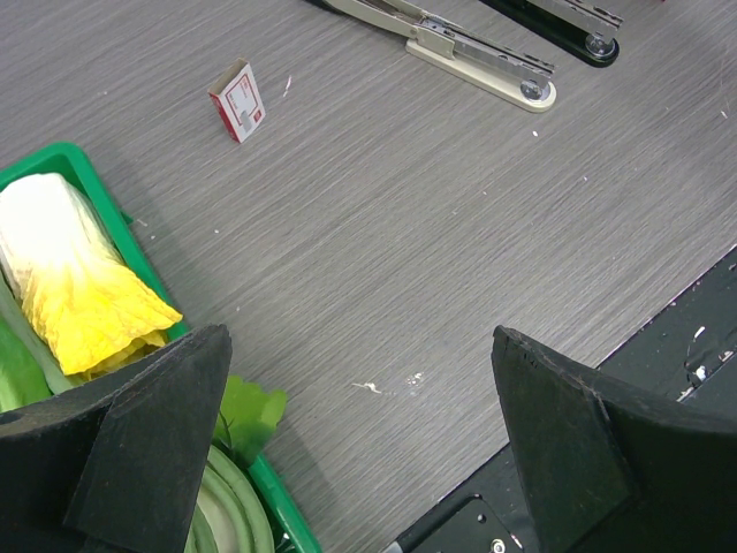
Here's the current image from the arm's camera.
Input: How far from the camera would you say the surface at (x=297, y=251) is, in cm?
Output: Maybe 39.0 cm.
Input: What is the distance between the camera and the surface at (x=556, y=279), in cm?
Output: I'd estimate 38.7 cm.
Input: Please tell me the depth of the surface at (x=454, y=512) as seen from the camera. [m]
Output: I'd estimate 0.337 m.
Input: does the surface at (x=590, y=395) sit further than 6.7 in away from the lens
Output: No.
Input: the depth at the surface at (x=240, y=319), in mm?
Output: Depth: 374 mm.
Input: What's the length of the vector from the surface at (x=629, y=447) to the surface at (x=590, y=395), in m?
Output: About 0.014 m.
